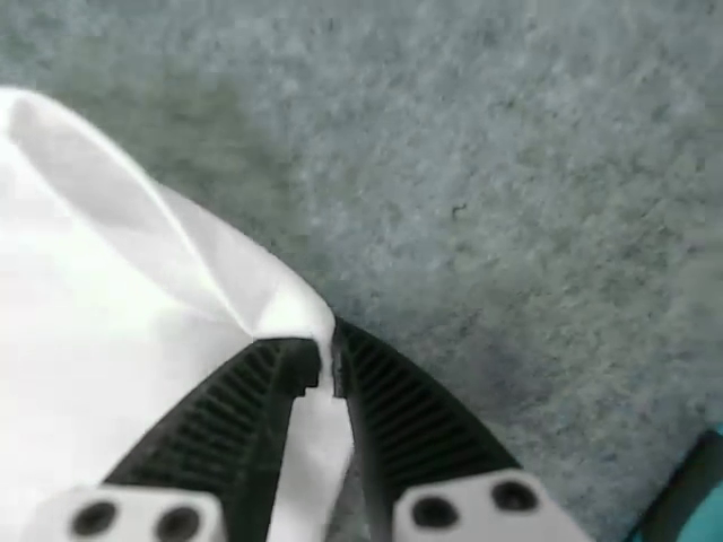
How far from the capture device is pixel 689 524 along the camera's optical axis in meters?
0.129

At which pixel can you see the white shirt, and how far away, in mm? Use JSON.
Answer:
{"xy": [102, 293], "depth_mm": 114}

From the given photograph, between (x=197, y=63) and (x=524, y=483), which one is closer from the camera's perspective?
(x=524, y=483)

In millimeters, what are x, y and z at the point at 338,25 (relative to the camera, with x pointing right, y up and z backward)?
(-3, 47, -100)

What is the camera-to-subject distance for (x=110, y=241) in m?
0.108

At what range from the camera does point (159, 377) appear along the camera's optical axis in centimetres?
11.9

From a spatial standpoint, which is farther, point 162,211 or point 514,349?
point 514,349

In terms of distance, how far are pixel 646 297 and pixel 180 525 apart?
11.1cm

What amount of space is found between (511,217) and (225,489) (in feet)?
0.261

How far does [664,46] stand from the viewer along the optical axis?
10.5 centimetres

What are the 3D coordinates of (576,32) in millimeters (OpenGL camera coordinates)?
(44, 47, -103)

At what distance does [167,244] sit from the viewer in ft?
0.357

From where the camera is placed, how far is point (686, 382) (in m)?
0.133

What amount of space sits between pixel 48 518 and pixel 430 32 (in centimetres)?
10.3

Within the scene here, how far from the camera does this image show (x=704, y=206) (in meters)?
0.117

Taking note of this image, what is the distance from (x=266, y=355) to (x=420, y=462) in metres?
0.041

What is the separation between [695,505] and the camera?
13.0 centimetres

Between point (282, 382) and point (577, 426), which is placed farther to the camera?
point (577, 426)
